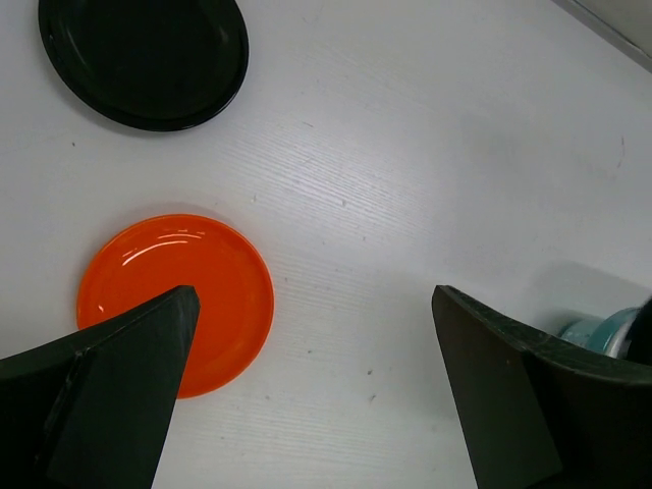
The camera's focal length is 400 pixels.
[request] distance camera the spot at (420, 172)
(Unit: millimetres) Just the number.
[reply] 425
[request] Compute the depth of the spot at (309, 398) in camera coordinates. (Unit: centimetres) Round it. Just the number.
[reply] 38
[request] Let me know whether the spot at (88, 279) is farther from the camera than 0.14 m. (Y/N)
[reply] Y.
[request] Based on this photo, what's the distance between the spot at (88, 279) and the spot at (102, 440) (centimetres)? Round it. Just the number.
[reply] 26
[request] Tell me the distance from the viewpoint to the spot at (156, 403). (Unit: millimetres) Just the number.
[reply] 116
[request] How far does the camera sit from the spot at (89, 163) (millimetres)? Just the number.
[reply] 312
